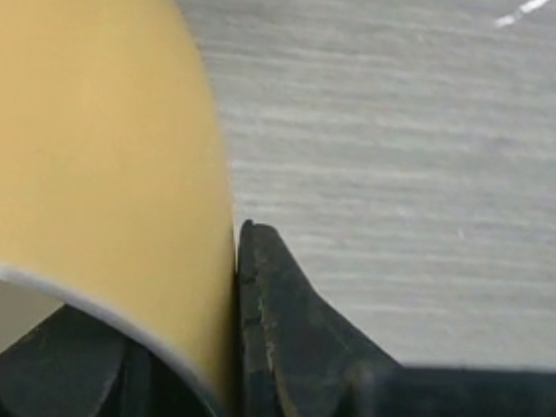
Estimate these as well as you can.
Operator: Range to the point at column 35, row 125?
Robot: Around 9.9 centimeters
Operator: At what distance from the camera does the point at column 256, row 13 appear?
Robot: Around 27.0 centimeters
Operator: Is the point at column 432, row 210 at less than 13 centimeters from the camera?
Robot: No
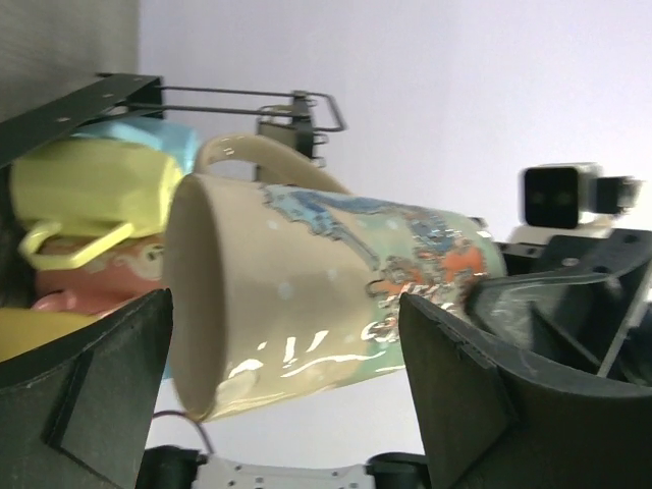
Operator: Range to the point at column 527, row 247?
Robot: Around 29.8 centimeters
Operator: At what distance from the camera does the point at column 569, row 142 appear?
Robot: Around 78.6 centimeters
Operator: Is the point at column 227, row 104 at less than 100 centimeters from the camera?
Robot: Yes
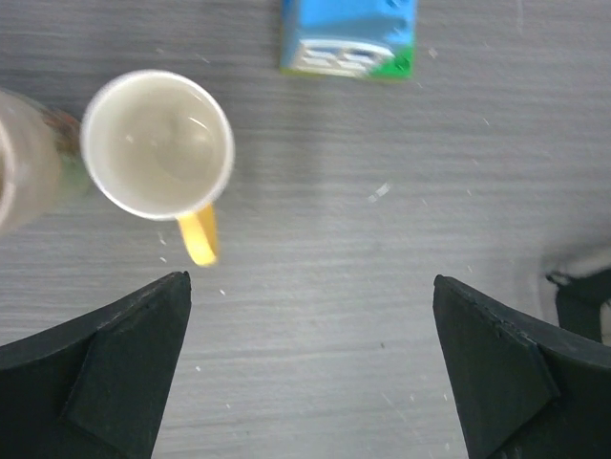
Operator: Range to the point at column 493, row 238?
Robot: Around 37.6 centimeters
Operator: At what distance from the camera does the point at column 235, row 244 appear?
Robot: Around 34.8 centimeters
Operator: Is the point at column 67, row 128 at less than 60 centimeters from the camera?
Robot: Yes
